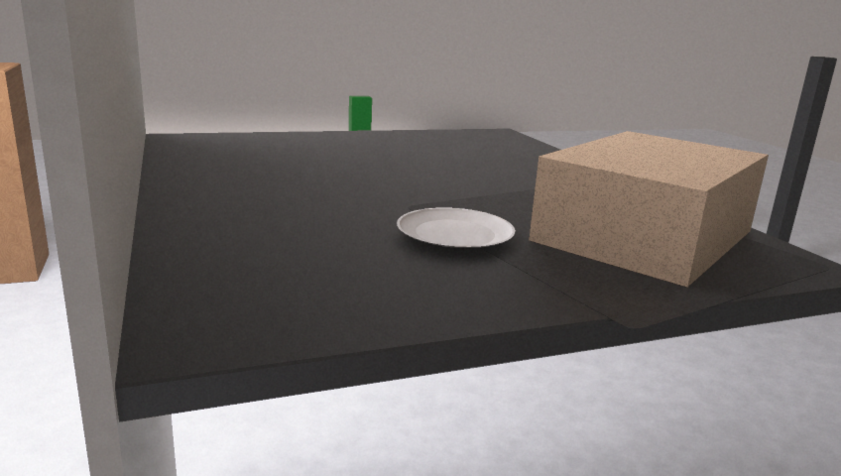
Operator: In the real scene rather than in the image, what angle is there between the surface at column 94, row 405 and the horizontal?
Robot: About 90°
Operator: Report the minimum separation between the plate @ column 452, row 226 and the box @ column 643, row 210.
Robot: About 1.7 cm
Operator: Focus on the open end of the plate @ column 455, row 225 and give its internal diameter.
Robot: About 12.8 cm
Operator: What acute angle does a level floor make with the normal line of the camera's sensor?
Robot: About 20°
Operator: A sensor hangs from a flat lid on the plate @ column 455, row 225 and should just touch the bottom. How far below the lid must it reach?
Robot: About 0.8 cm
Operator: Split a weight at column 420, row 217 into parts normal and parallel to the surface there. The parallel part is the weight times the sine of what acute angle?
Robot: About 21°
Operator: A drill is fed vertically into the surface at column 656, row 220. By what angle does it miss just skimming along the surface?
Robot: About 0°
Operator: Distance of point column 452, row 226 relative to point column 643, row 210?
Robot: About 21.7 cm
